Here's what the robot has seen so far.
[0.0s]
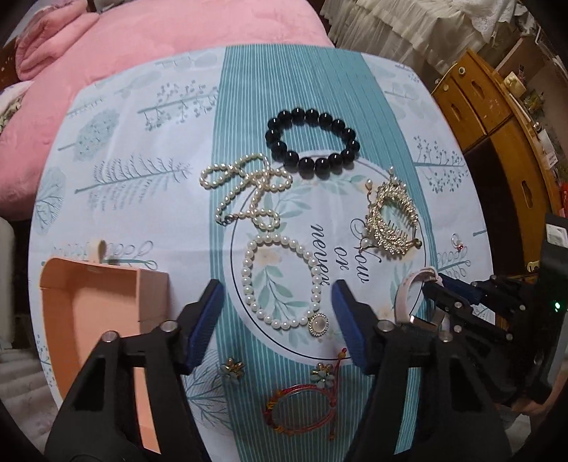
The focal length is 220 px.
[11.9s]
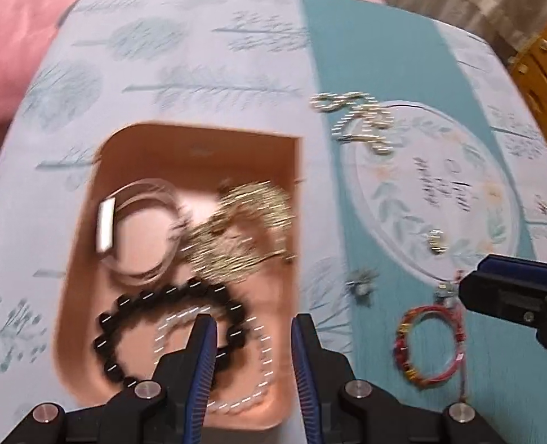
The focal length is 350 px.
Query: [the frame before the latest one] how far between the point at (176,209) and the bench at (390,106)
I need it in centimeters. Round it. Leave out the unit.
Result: 30
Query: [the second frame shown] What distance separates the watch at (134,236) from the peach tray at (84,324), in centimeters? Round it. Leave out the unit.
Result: 7
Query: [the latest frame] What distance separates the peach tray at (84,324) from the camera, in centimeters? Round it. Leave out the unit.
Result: 19
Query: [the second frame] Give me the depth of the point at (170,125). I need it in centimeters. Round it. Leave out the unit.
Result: 21
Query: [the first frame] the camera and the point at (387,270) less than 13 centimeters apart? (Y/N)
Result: N
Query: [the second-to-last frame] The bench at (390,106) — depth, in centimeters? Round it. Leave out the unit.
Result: 25
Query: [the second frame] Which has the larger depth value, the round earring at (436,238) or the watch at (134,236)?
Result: round earring
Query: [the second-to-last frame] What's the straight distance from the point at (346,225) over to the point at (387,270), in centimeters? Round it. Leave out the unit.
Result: 6
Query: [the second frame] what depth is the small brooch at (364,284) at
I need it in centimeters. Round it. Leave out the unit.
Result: 24
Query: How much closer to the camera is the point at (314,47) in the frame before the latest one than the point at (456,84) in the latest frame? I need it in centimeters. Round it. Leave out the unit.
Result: 11
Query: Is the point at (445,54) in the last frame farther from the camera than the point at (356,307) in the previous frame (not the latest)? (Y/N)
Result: Y
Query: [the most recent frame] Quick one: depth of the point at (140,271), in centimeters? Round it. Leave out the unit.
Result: 22
